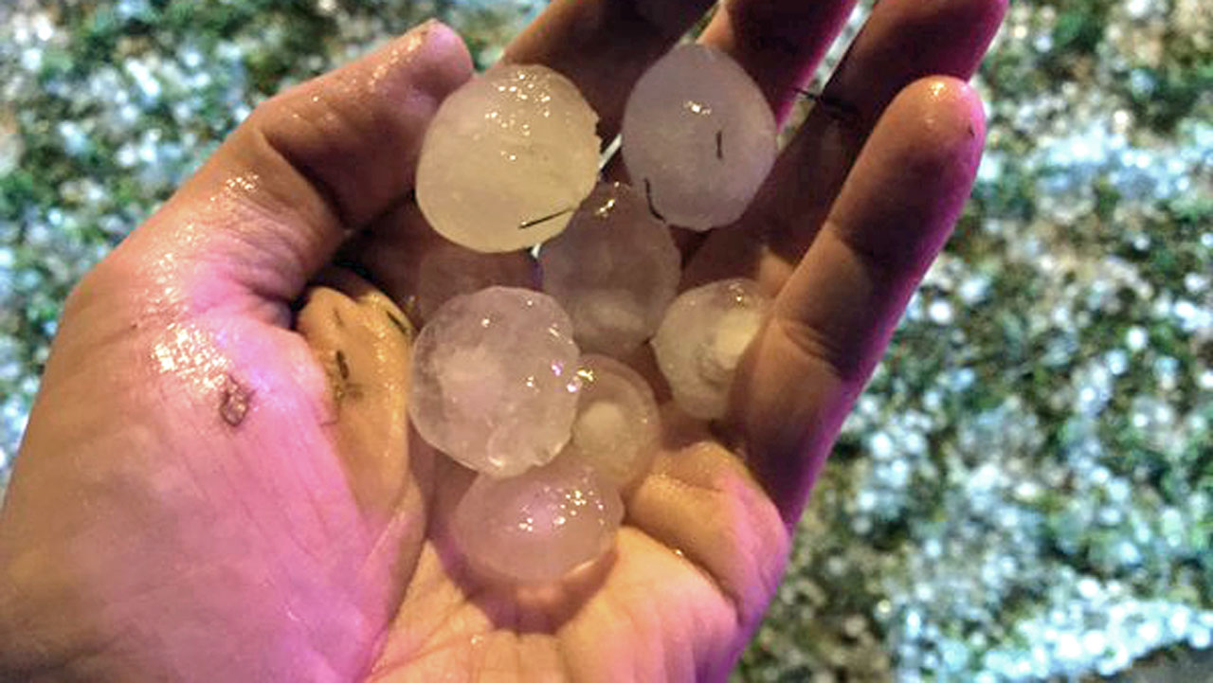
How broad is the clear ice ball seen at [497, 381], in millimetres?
26
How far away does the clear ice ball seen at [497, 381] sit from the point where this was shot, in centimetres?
28.3
